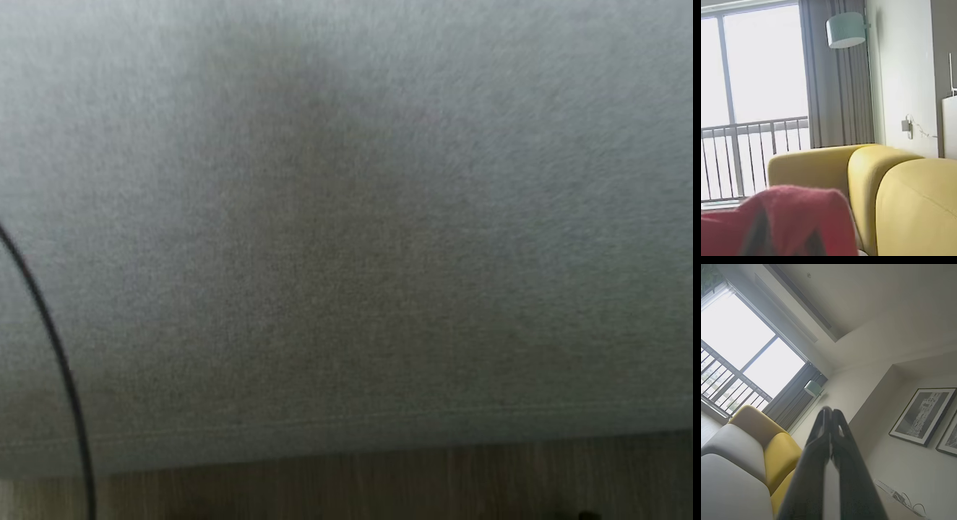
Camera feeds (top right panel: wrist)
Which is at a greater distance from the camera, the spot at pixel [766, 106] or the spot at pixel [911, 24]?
The spot at pixel [766, 106] sits farther back.

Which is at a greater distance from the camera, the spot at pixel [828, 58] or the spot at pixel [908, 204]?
The spot at pixel [828, 58] sits farther back.

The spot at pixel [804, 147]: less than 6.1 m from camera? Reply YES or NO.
YES.

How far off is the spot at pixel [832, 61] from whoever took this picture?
Estimated at 3.37 m.

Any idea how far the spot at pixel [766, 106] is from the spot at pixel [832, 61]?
approx 0.74 m

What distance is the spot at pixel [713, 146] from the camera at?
I'd estimate 3.49 m.

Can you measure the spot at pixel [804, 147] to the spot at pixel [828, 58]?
I'd say 0.82 m.

